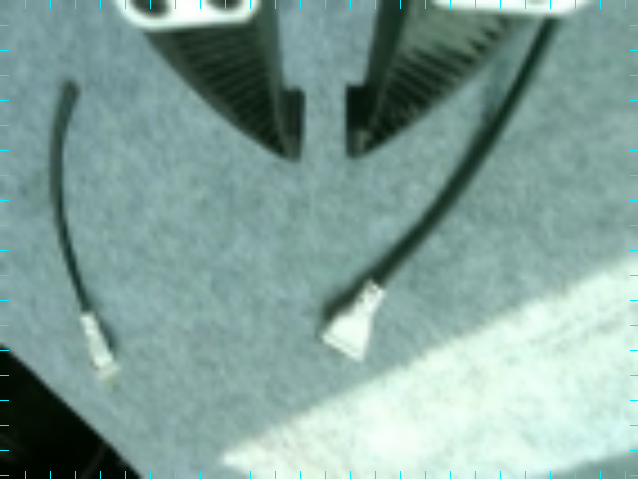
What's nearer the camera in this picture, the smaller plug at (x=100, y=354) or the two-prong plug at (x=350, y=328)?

the two-prong plug

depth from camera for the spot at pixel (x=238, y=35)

3.3 inches

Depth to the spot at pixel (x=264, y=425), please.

11.1 inches

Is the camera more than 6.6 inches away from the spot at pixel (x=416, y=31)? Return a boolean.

false

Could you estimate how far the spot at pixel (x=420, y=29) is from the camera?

3.2 inches

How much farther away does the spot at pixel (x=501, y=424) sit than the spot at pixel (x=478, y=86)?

2.2 inches

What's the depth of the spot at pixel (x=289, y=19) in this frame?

7.2 inches

